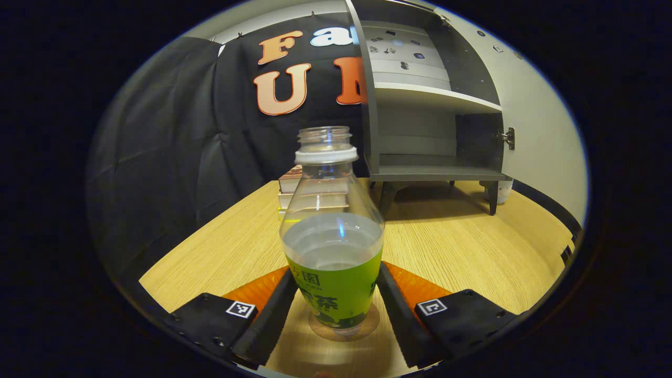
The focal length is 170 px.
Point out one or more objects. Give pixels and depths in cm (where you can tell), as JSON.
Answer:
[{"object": "worktop", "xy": [462, 252], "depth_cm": 22.9}, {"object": "bottle", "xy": [333, 247], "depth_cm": 8.4}, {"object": "cabinet", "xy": [420, 105], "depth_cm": 37.9}, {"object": "round coaster", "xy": [343, 334]}]

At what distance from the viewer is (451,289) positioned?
0.159 metres

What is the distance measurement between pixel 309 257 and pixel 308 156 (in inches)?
2.44

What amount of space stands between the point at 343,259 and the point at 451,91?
40.3cm

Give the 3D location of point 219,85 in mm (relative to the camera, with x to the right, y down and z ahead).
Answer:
(-683, -709, 618)

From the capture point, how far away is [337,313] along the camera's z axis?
10.2 centimetres

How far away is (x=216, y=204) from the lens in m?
0.720

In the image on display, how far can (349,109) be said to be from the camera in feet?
2.155

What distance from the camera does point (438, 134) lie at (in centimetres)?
48.3

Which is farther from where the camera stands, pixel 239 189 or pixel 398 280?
pixel 239 189

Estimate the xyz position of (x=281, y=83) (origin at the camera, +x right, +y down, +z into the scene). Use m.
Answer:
(-0.262, -0.605, 0.638)

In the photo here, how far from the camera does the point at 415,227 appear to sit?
0.337m

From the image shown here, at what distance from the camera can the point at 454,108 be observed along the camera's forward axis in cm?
33.7

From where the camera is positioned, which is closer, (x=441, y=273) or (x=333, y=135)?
(x=333, y=135)

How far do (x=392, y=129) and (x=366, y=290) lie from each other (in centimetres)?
53.7

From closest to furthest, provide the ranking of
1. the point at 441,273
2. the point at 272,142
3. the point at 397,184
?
the point at 441,273, the point at 397,184, the point at 272,142

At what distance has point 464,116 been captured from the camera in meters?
0.391

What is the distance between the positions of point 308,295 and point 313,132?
0.126m
